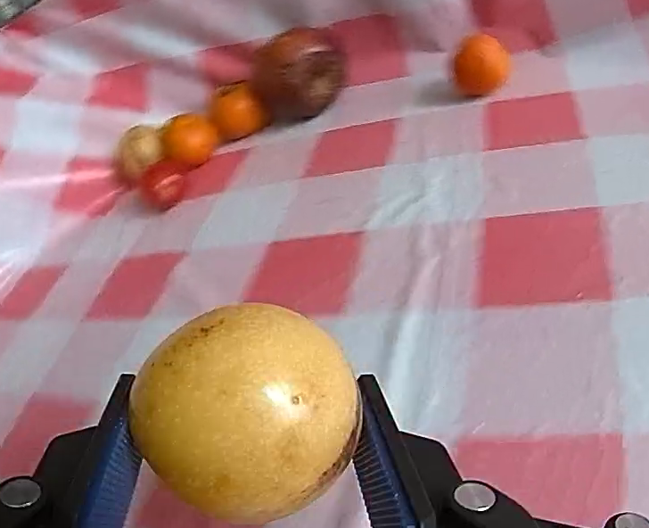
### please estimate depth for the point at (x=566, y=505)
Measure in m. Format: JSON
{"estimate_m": 0.140}

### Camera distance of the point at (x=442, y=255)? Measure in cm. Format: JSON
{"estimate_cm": 23.9}

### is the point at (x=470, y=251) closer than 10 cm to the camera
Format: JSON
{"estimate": false}

